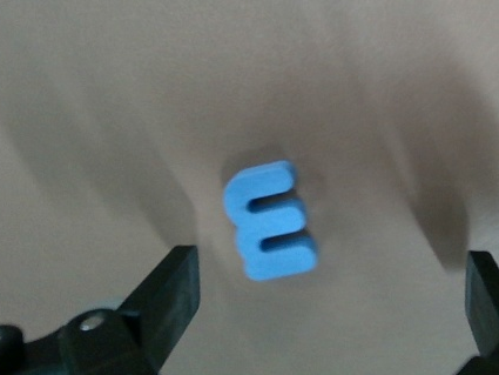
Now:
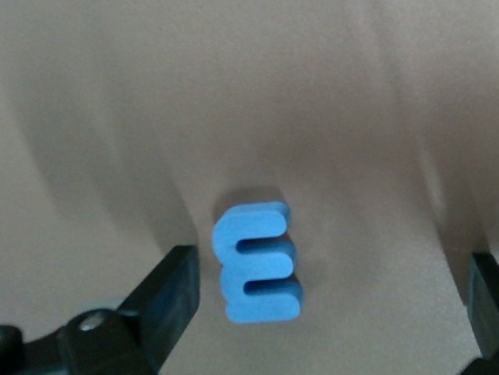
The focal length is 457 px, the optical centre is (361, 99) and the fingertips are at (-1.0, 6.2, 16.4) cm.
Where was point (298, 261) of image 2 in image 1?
[308, 214]
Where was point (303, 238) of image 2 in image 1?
[310, 191]
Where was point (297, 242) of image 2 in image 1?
[305, 196]
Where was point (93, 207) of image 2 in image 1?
[86, 194]
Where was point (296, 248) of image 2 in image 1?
[305, 202]
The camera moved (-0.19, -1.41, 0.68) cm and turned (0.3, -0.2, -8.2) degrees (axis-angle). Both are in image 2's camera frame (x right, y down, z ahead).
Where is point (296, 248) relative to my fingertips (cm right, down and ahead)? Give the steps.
In image 1: (305, 202)
Lens distortion: small
Without the rotation = (305, 202) rotated by (-0.3, 0.2, 8.2) degrees = (292, 196)
Shift in y = 196 - 248 = -52 px
Pixels from centre = 196 - 99 = 97 px
Depth = (focal length * move down - pixels from centre * move ahead) / shift = (457 * (-1.41) - 97 * 0.68) / (-52) = (-644.37 - 65.96) / (-52) = -710.33 / (-52) = 13.7 cm
Right of the camera = (x - centre x) * depth / focal length = (296 - 361) * 13.7 / 457 = -1.9 cm
Down from the camera = (y - centre y) * depth / focal length = (248 - 99) * 13.7 / 457 = 4.5 cm
Offset = (right, down, depth) - fingertips = (-1.9, 4.5, 13.7) - (-1.0, 6.2, 16.4) = (-0.9, -1.7, -2.7) cm
Between the fingers? no
